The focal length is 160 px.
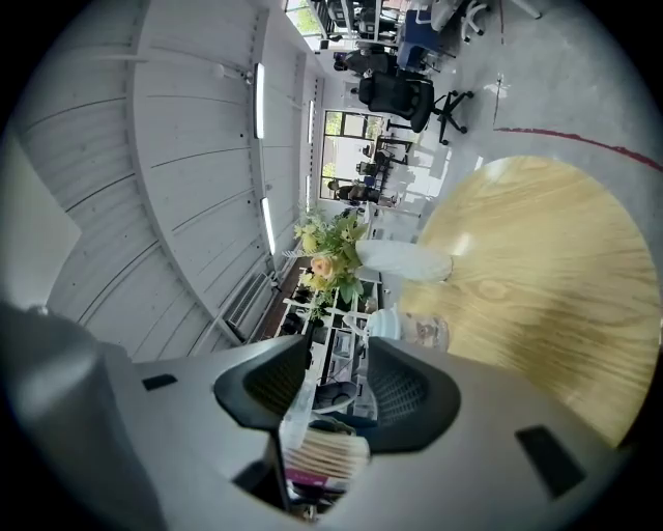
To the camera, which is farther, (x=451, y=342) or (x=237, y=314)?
(x=237, y=314)

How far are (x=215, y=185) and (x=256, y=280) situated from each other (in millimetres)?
1966

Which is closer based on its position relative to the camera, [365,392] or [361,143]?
[365,392]

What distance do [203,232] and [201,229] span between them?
57mm

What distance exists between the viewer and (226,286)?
94.39 inches

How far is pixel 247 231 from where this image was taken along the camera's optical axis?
8.973ft

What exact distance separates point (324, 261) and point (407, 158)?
3.59m

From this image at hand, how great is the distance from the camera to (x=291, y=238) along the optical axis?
4.85 meters

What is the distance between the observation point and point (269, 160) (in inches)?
111.21

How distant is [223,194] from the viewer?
1.94 meters

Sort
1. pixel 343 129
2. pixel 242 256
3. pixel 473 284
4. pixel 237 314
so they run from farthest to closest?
pixel 343 129 → pixel 242 256 → pixel 237 314 → pixel 473 284

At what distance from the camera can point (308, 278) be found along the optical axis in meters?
0.30

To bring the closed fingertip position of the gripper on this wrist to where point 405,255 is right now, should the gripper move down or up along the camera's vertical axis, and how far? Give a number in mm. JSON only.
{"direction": "up", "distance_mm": 63}

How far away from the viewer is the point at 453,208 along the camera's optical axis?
289mm

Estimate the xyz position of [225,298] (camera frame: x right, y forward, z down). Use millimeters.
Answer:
(-1985, 2396, 656)

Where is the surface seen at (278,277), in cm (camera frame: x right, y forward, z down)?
(-145.7, 371.8, 40.0)

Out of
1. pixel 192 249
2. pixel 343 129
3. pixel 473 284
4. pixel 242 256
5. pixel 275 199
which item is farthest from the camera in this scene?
pixel 343 129

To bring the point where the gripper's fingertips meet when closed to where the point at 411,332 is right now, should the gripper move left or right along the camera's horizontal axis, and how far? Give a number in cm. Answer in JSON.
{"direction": "right", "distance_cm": 13.5}

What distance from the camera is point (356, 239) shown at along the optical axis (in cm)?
31.3

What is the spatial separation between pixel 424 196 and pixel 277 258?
3.66 metres

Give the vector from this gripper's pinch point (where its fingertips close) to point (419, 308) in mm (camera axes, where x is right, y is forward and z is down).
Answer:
(227, 275, 74)

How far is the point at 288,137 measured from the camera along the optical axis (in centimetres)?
319.5

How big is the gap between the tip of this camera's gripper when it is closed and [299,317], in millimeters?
2846

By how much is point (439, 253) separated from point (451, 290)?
7.8 cm

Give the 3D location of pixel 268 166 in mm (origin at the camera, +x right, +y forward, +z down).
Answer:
(-1447, 2867, -2011)

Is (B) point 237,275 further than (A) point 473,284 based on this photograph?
Yes

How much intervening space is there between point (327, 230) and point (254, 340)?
3.45m
